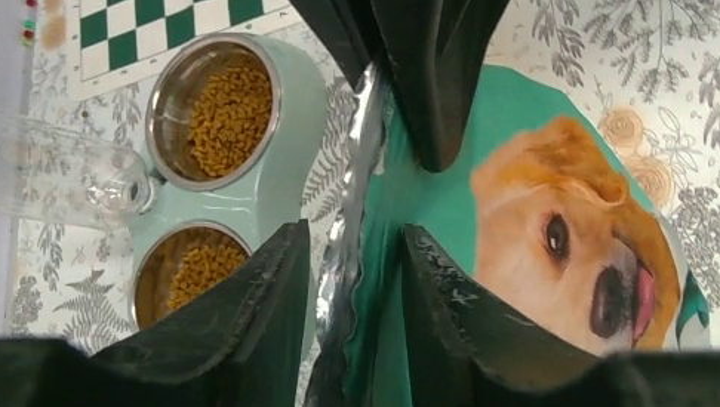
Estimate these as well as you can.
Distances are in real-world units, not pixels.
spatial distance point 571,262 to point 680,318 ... 0.09 m
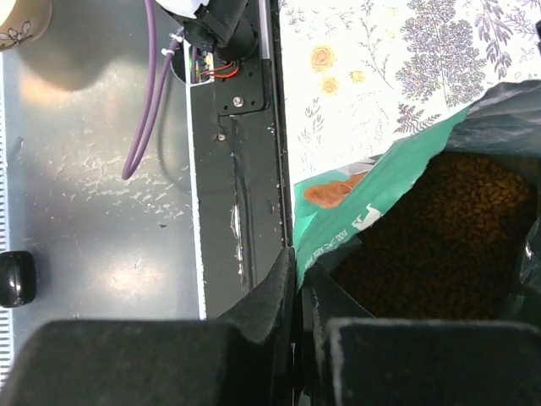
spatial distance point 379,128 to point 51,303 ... 0.56 m
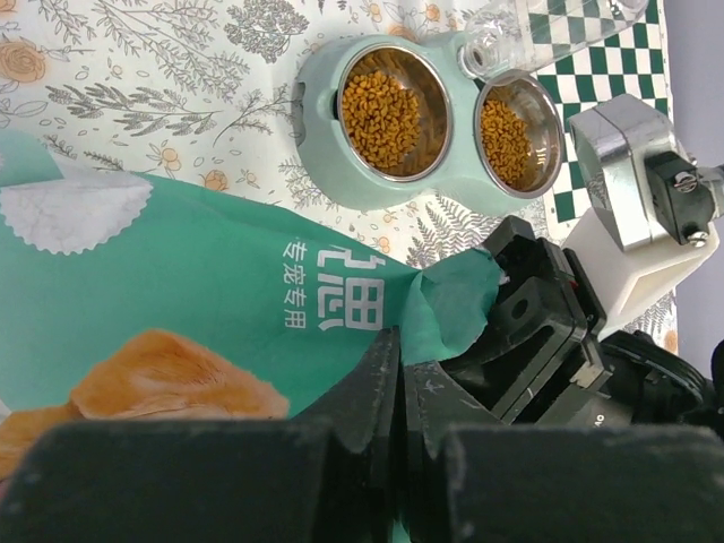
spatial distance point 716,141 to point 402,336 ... 0.82 m
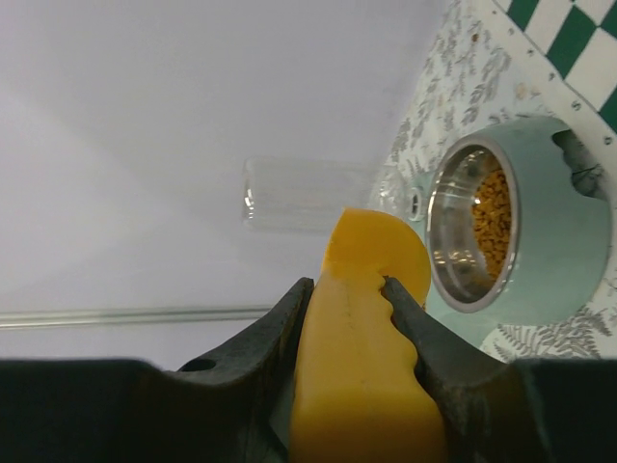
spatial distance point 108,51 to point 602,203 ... 0.53 m
